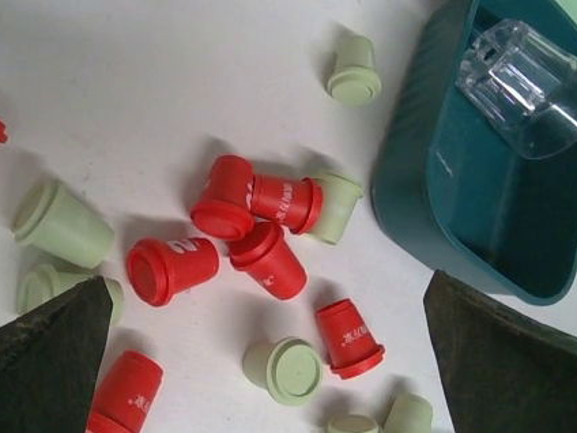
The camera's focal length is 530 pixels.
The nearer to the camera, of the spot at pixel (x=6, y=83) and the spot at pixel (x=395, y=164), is the spot at pixel (x=6, y=83).
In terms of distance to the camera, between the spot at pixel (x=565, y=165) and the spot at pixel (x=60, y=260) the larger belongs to the spot at pixel (x=565, y=165).
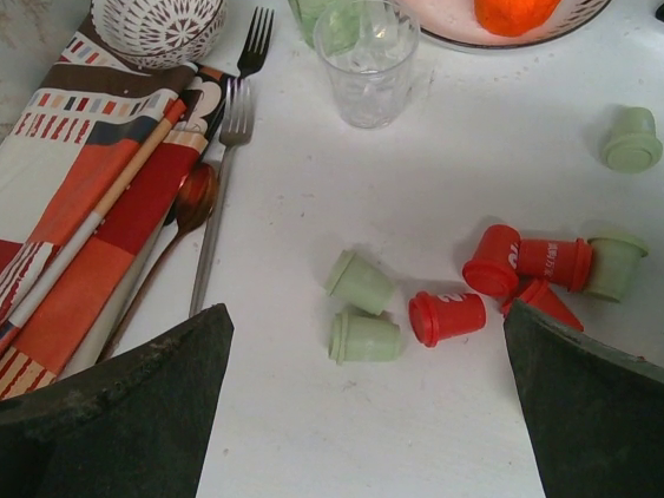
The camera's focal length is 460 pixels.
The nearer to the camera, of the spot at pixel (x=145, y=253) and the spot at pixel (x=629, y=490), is the spot at pixel (x=629, y=490).
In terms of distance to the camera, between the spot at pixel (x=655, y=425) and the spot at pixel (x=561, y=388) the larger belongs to the spot at pixel (x=561, y=388).
